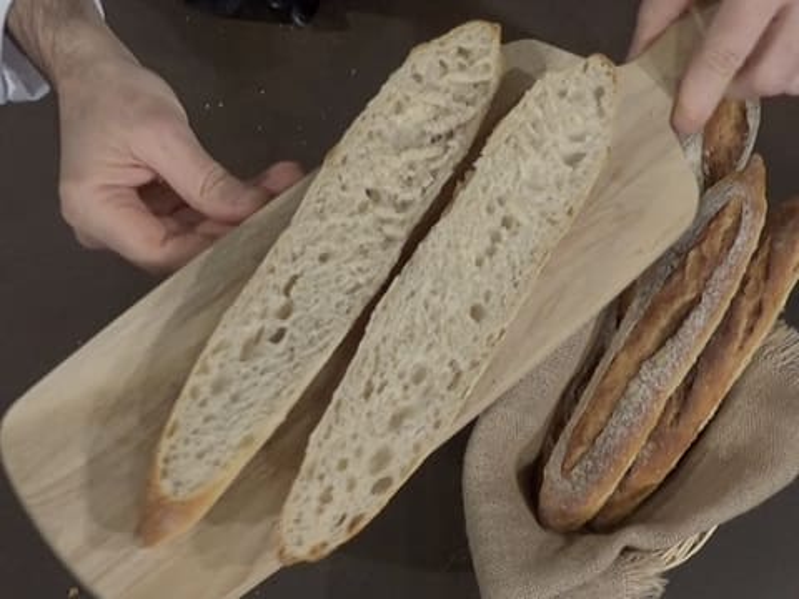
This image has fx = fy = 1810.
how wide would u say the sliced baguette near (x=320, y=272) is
about 5.2 centimeters
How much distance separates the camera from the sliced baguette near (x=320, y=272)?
about 90.7 centimeters
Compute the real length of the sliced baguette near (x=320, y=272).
about 31.0 centimeters
